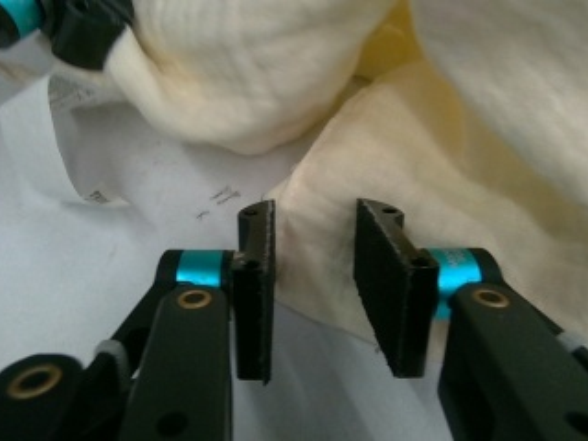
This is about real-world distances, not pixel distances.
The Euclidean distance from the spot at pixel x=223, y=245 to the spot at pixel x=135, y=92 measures 0.051 meters.
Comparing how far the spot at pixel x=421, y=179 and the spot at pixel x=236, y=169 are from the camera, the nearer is the spot at pixel x=421, y=179.
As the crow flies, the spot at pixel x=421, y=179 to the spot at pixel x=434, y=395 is 0.052 meters.
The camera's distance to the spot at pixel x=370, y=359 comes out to 0.100 meters.
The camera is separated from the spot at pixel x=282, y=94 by 0.109 meters.
